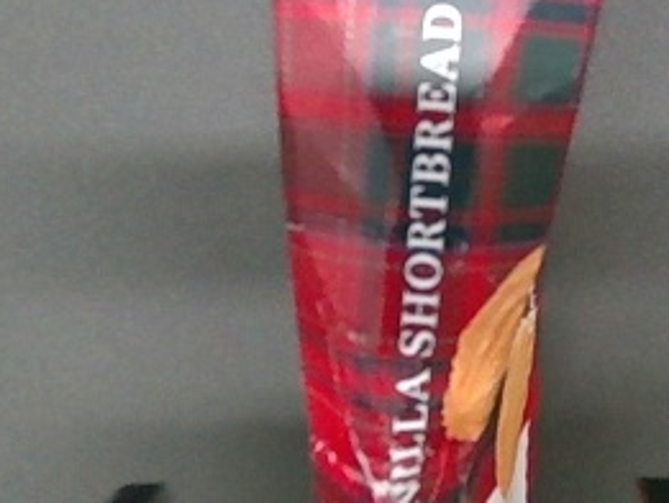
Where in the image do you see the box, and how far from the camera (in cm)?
column 442, row 255, 11.2 centimeters

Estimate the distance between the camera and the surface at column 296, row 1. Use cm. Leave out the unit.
11.1

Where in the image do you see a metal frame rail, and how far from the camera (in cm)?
not in frame

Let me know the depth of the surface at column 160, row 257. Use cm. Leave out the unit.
23.3

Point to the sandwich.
not in frame

